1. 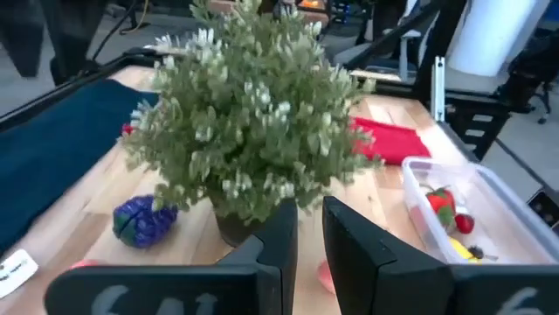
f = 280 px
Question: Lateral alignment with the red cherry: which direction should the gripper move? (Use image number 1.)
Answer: right

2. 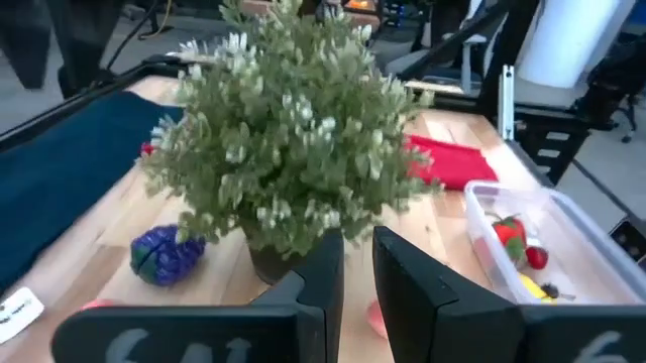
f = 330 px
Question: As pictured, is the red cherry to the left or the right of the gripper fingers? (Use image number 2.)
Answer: right

